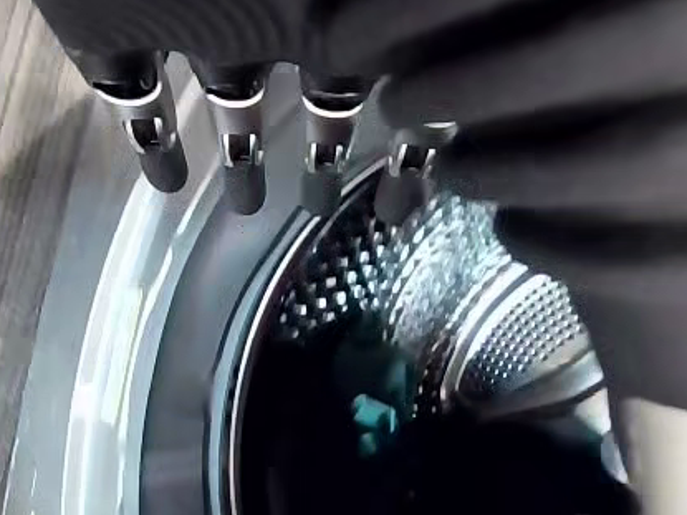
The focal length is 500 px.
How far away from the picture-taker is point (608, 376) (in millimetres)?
71

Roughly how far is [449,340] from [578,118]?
22.68 inches

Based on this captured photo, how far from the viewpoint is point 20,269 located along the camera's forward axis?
47.4 centimetres

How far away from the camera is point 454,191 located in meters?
0.079

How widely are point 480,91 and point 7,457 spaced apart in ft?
1.872

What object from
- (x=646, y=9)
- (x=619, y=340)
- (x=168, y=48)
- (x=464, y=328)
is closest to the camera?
(x=646, y=9)

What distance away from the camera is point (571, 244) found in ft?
0.199

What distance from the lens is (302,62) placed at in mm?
78

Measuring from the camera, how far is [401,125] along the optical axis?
0.241 feet

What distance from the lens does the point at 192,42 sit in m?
0.079

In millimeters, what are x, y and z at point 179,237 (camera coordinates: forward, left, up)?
(254, 84, 10)

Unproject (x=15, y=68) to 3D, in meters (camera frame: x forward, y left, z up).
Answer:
(0.471, 0.307, 0.176)

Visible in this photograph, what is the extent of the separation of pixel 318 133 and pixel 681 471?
115 millimetres

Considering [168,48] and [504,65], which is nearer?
[504,65]

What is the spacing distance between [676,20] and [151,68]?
0.326ft

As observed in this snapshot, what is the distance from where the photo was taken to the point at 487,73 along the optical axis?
0.055 m

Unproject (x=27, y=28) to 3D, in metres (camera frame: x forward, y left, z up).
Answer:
(0.477, 0.299, 0.215)

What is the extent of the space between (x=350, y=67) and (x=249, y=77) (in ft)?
0.206

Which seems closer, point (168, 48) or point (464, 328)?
point (168, 48)

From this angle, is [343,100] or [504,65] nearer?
[504,65]

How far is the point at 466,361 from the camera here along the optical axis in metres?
0.640

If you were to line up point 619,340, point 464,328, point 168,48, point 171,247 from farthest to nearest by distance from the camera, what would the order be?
1. point 464,328
2. point 171,247
3. point 168,48
4. point 619,340

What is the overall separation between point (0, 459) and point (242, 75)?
515mm
